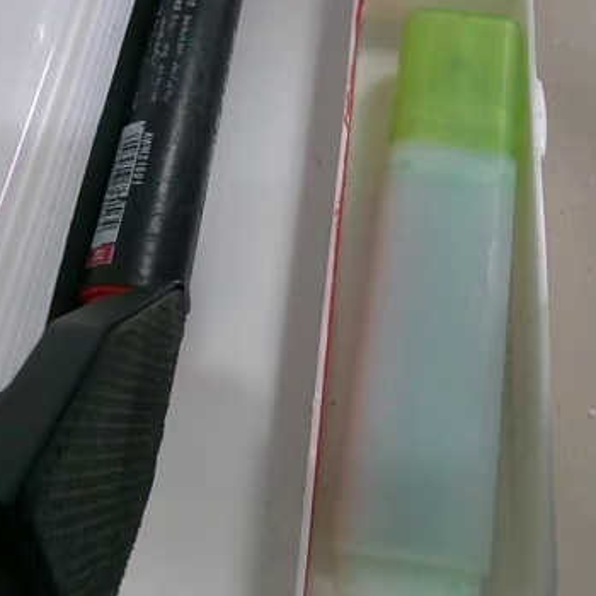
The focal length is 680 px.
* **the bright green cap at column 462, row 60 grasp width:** 2.4 cm
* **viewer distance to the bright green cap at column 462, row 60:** 13.2 cm
